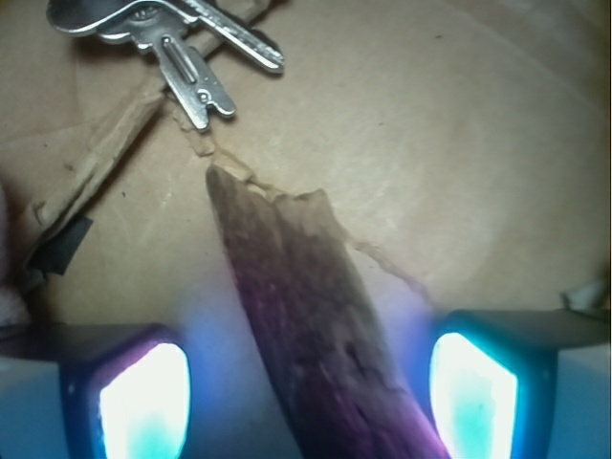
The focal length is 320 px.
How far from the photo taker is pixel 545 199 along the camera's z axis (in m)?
0.066

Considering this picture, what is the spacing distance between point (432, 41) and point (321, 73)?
27 millimetres

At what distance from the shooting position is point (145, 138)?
0.065 meters

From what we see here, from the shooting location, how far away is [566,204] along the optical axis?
2.60 inches

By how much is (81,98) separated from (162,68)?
0.066 ft

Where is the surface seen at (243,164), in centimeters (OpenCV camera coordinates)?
(-1.0, -1.4, 6.5)

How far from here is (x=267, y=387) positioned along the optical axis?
0.062m

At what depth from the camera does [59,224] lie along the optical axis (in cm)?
6.1

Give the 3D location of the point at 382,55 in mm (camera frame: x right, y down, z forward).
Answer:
(20, -40, 69)

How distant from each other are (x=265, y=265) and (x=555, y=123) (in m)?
0.074

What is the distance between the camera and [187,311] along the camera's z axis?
6.3cm

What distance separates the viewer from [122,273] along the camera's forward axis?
6.3 cm

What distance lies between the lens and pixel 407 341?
0.062m

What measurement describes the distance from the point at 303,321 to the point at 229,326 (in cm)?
1.5

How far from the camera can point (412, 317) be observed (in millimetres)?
63

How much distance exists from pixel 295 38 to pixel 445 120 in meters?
0.038

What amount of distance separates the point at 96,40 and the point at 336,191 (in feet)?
0.211

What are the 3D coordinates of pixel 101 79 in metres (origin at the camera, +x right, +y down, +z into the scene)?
(-0.042, -0.034, 0.066)
